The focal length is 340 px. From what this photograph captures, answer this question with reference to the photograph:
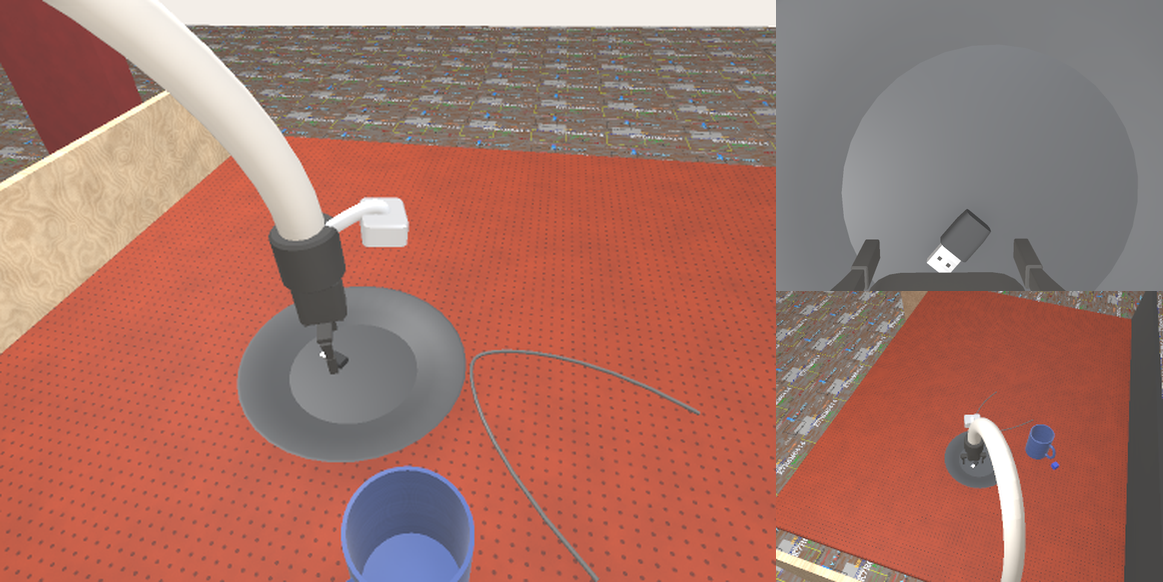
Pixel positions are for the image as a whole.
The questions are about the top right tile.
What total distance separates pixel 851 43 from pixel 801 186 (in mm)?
69

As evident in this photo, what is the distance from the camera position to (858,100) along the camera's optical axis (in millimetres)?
152

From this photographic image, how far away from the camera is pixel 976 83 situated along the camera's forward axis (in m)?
0.157

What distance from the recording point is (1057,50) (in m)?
0.158

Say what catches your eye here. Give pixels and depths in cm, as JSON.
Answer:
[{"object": "USB stick", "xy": [958, 242], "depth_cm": 15.6}, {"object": "plate", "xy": [959, 134], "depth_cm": 16.0}]

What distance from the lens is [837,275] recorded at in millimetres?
160

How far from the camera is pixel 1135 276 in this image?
0.565 ft

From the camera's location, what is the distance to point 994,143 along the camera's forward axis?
162 mm

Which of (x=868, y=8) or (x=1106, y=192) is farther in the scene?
(x=1106, y=192)

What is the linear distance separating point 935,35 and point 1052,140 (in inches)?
2.86

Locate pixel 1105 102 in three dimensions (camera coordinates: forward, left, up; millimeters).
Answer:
(164, -64, 20)

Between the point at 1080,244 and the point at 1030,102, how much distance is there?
0.242 ft

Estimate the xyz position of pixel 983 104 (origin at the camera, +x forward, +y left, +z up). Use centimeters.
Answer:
(15.9, -0.6, 1.9)

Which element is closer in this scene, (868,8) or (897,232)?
(868,8)

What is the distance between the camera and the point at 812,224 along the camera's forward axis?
155 mm

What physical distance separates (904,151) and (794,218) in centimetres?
6.0

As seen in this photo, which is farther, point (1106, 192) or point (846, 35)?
point (1106, 192)

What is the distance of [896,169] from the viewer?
159 mm
